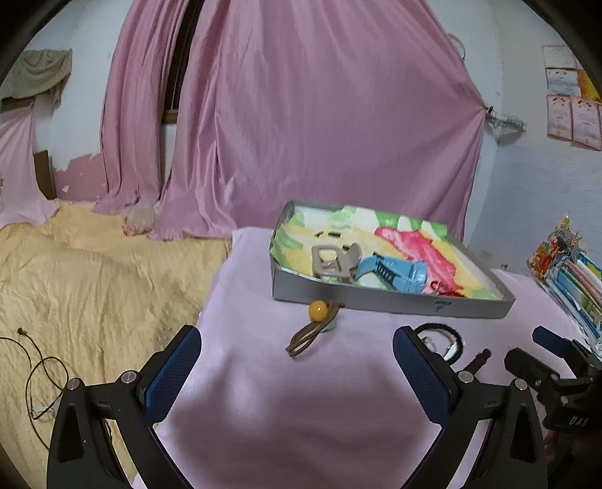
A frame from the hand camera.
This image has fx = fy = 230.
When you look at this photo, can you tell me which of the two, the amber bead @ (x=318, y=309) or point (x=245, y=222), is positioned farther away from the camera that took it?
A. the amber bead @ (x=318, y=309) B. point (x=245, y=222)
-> B
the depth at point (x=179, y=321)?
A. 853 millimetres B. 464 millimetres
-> B
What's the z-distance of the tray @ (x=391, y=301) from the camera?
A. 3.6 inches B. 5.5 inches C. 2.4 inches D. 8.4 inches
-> D
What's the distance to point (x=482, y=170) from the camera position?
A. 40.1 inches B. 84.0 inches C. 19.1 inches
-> A
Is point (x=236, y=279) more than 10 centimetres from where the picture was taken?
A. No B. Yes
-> B
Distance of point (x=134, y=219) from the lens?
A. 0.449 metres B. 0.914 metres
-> B
